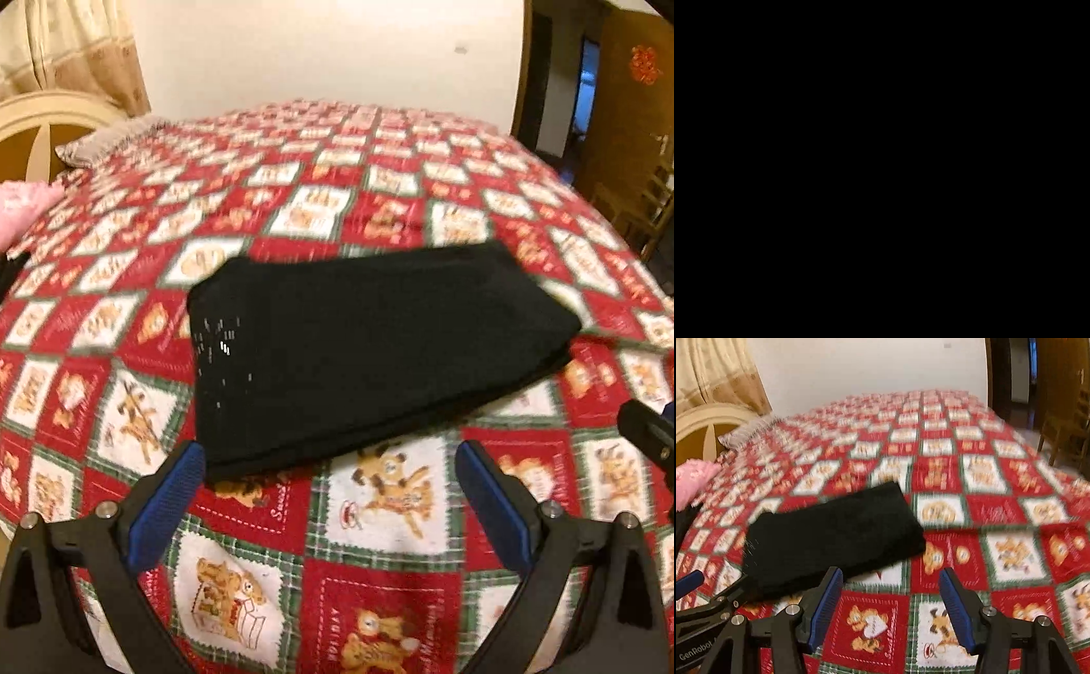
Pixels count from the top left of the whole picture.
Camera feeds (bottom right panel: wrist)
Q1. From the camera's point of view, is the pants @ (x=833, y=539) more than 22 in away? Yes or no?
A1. no

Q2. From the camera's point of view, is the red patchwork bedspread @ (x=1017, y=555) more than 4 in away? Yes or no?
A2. yes

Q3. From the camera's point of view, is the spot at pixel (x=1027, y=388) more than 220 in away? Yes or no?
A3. no

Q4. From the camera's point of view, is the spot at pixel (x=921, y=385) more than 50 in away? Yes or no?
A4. yes

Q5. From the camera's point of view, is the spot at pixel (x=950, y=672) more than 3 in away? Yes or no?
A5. yes

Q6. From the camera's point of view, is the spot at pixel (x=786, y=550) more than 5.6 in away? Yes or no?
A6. yes

